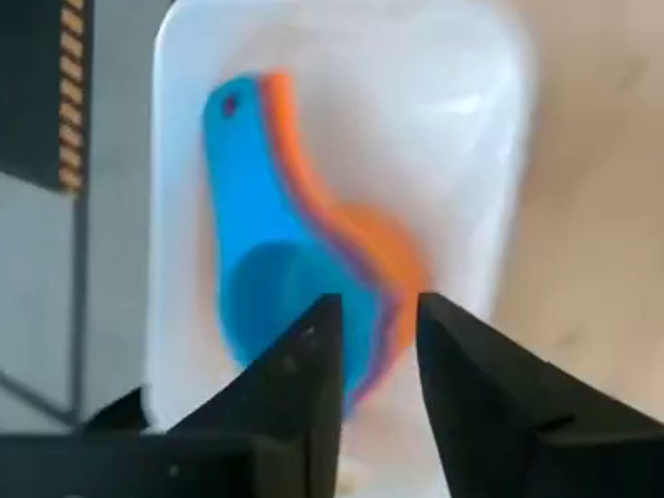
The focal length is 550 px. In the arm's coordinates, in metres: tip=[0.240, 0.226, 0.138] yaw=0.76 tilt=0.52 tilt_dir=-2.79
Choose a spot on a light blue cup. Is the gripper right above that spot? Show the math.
Light blue cup: at (252, 236)
Where the gripper would land: (509, 225)
Error right in the image ≈ -0.086 m
Error up in the image ≈ -0.001 m
Image right, in the arm's axes = (cos(yaw), sin(yaw)) = (cos(0.76), sin(0.76)) = (0.725, 0.689)
Image up, in the arm's axes = (-sin(yaw), cos(yaw)) = (-0.689, 0.725)
Move = error right × image right + error up × image up = -0.086 × (0.725, 0.689) + (-0.001) × (-0.689, 0.725) = (-0.062, -0.060) m
Target = tip + move = (0.240, 0.226) + (-0.062, -0.060) = (0.178, 0.166) m
Length of the move = √((-0.062)² + (-0.060)²) = 0.086 m
Lined up (within 0.02 m)? 0.086 ≥ 0.02, so no
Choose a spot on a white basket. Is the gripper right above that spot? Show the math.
White basket: at (345, 7)
Where the gripper would land: (509, 225)
Error right in the image ≈ -0.075 m
Error up in the image ≈ 0.096 m
Image right, in the arm's axes = (cos(yaw), sin(yaw)) = (cos(0.76), sin(0.76)) = (0.725, 0.689)
Image up, in the arm's axes = (-sin(yaw), cos(yaw)) = (-0.689, 0.725)
Move = error right × image right + error up × image up = -0.075 × (0.725, 0.689) + 0.096 × (-0.689, 0.725) = (-0.121, 0.018) m
Target = tip + move = (0.240, 0.226) + (-0.121, 0.018) = (0.119, 0.244) m
Length of the move = √((-0.121)² + 0.018²) = 0.122 m
Lined up (within 0.02 m)? 0.122 ≥ 0.02, so no
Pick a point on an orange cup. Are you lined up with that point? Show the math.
Orange cup: at (370, 244)
Where the gripper would land: (509, 225)
Error right in the image ≈ -0.044 m
Error up in the image ≈ -0.005 m
Image right, in the arm's axes = (cos(yaw), sin(yaw)) = (cos(0.76), sin(0.76)) = (0.725, 0.689)
Image up, in the arm's axes = (-sin(yaw), cos(yaw)) = (-0.689, 0.725)
Move = error right × image right + error up × image up = -0.044 × (0.725, 0.689) + (-0.005) × (-0.689, 0.725) = (-0.028, -0.034) m
Target = tip + move = (0.240, 0.226) + (-0.028, -0.034) = (0.212, 0.192) m
Length of the move = √((-0.028)² + (-0.034)²) = 0.044 m
Lined up (within 0.02 m)? 0.044 ≥ 0.02, so no
